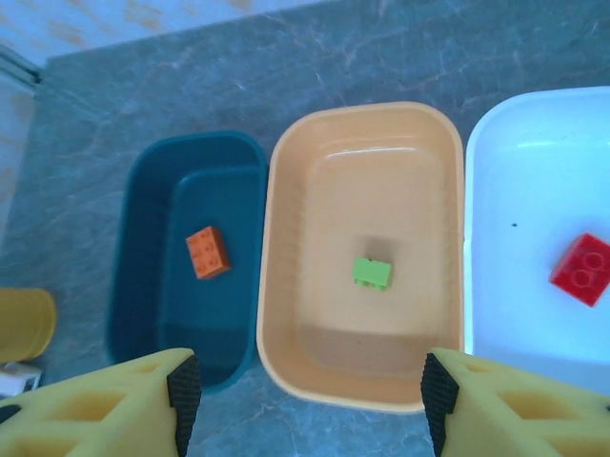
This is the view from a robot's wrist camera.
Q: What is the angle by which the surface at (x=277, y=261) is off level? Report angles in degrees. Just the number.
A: 86
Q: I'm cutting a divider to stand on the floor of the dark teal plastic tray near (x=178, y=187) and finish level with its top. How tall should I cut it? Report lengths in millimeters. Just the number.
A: 63
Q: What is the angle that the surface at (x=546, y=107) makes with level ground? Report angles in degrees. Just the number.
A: 76
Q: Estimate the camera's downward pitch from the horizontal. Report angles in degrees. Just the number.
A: 67
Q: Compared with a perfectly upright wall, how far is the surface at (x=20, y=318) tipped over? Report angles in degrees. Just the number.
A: 0
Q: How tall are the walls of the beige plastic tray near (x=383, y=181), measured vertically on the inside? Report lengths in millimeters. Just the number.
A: 63
